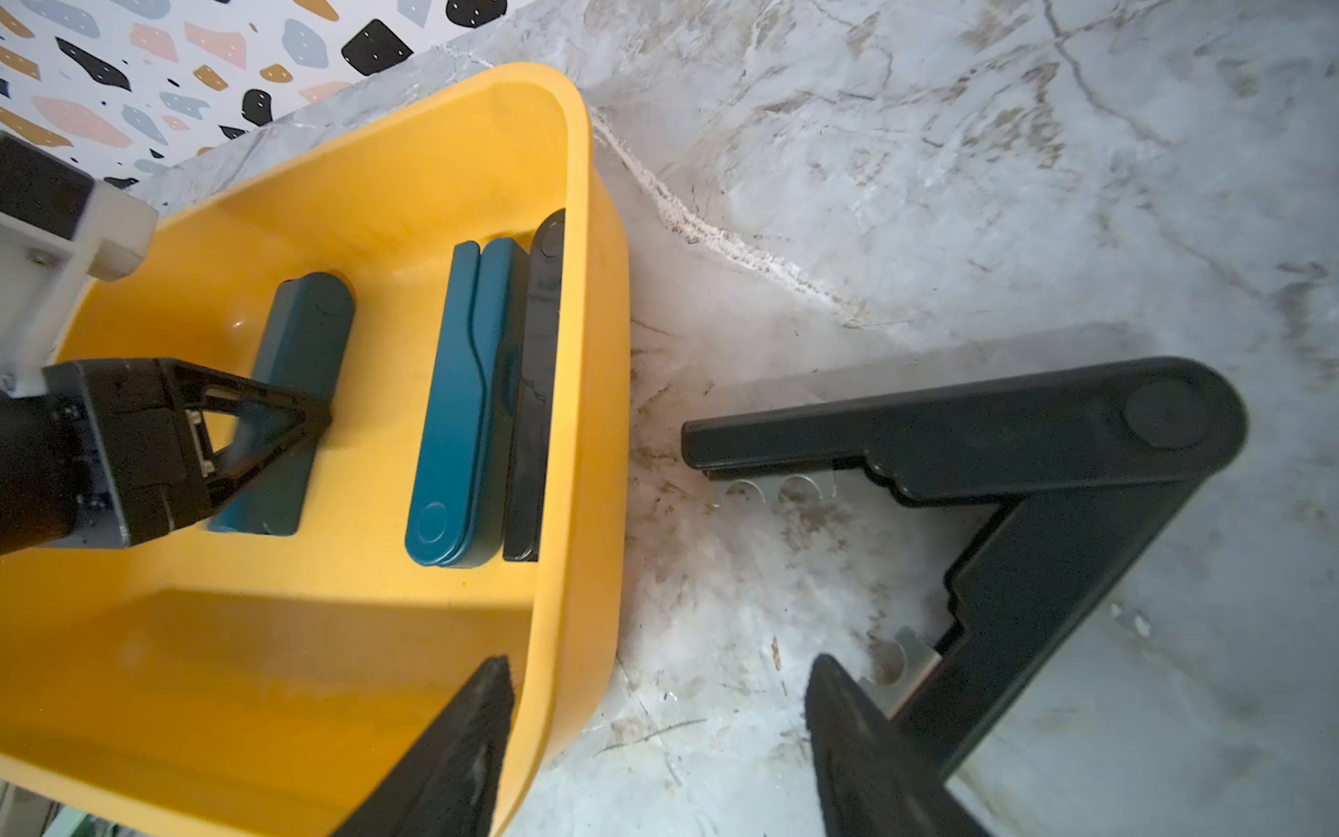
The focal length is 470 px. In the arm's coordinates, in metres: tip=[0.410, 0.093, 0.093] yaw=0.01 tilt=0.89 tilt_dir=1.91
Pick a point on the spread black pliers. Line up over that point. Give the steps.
Spread black pliers: pixel (1014, 449)
Where the gripper would land: (745, 653)
Offset right in the image ≈ 0.083 m
Offset up in the image ≈ 0.051 m
Image right, in the arm's axes = (cos(yaw), sin(yaw)) = (cos(0.01), sin(0.01)) = (1.000, 0.010)
Image up, in the arm's axes = (-sin(yaw), cos(yaw)) = (-0.010, 1.000)
Move = offset right × image right + offset up × image up = 0.083 × (1.000, 0.010) + 0.051 × (-0.010, 1.000) = (0.082, 0.052) m
Target = tip + move = (0.410, 0.093) + (0.082, 0.052) = (0.492, 0.145) m
Length of the move = √(0.082² + 0.052²) = 0.097 m
Lined up to begin with (within 0.02 m)? 0.097 ≥ 0.02, so no
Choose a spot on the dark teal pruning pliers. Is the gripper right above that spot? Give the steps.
Dark teal pruning pliers: pixel (305, 326)
Where the gripper would land: (745, 653)
Offset right in the image ≈ -0.227 m
Offset up in the image ≈ 0.146 m
Image right, in the arm's axes = (cos(yaw), sin(yaw)) = (cos(0.01), sin(0.01)) = (1.000, 0.010)
Image up, in the arm's axes = (-sin(yaw), cos(yaw)) = (-0.010, 1.000)
Move = offset right × image right + offset up × image up = -0.227 × (1.000, 0.010) + 0.146 × (-0.010, 1.000) = (-0.228, 0.144) m
Target = tip + move = (0.410, 0.093) + (-0.228, 0.144) = (0.182, 0.237) m
Length of the move = √((-0.228)² + 0.144²) = 0.270 m
Lined up (within 0.02 m)? 0.270 ≥ 0.02, so no
